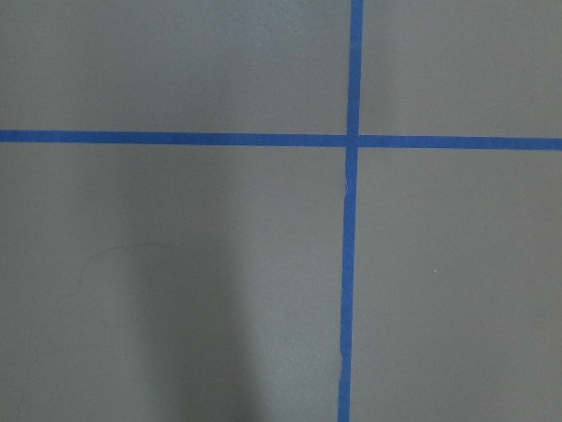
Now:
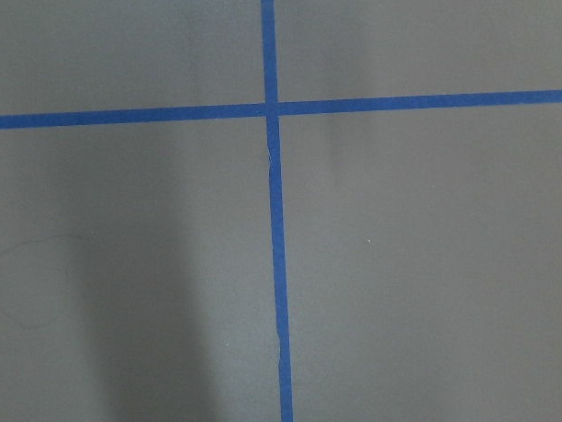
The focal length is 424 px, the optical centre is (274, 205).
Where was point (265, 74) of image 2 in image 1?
[348, 108]
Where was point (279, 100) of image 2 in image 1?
[360, 133]
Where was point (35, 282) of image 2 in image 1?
[121, 285]
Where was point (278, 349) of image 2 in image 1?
[339, 368]
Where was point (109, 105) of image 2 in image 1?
[203, 128]
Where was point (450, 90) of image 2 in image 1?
[524, 133]
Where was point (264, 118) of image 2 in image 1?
[344, 148]
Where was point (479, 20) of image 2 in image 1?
[557, 69]
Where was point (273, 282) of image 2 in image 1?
[339, 304]
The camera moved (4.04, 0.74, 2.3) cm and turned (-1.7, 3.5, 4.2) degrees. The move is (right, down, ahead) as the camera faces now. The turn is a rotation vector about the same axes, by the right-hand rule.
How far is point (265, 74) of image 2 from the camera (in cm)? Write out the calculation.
Match in image 1: (348, 108)
Lens distortion: small
With the camera's turn undone = (348, 108) rotated by (1.7, -3.5, -4.2) degrees = (314, 91)
Parallax in x = 314 - 265 = 49 px
Pixels from centre = 314 - 274 = 40 px
Depth = (focal length * move right - pixels from centre * move ahead) / parallax = (424 * 4.04 - 40 * 2.3) / 49 = (1712.96 - 92) / 49 = 1620.96 / 49 = 33.1 cm
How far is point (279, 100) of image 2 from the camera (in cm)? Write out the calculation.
Match in image 1: (360, 133)
Lens distortion: small
With the camera's turn undone = (360, 133) rotated by (1.7, -3.5, -4.2) degrees = (328, 116)
Parallax in x = 328 - 279 = 49 px
Pixels from centre = 328 - 274 = 54 px
Depth = (focal length * move right - pixels from centre * move ahead) / parallax = (424 * 4.04 - 54 * 2.3) / 49 = (1712.96 - 124.2) / 49 = 1588.76 / 49 = 32.4 cm
